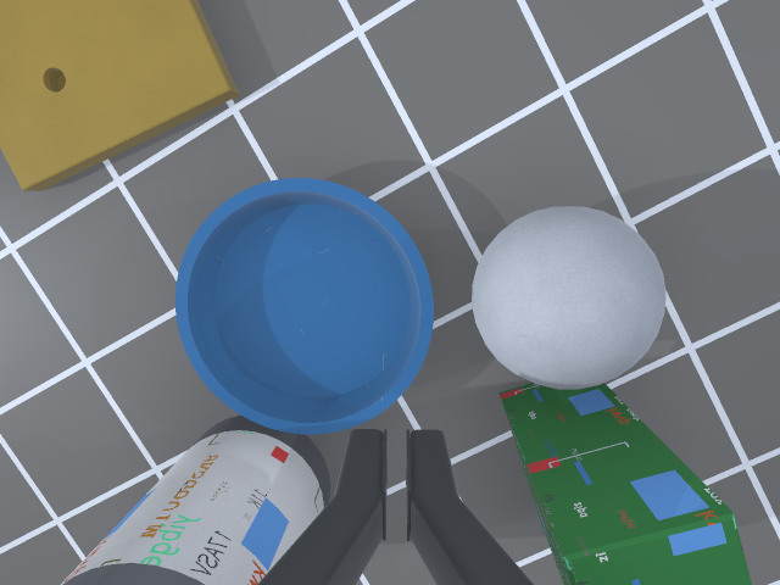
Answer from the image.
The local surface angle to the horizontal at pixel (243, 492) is 90 degrees.
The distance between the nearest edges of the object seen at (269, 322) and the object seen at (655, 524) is 33 mm.
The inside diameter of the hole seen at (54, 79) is 8 mm.
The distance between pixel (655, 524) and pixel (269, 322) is 138 mm.
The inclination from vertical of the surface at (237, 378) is 17 degrees.
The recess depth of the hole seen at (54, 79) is 7 mm.
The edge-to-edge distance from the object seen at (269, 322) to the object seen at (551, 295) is 13 mm.
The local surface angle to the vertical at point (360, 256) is 90 degrees.
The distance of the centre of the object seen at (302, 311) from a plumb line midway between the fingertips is 45 mm.
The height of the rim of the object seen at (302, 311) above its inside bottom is 14 mm.
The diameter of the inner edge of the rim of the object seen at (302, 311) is 82 mm.
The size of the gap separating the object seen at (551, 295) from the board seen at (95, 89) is 102 mm.
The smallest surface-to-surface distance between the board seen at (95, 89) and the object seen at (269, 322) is 35 mm.
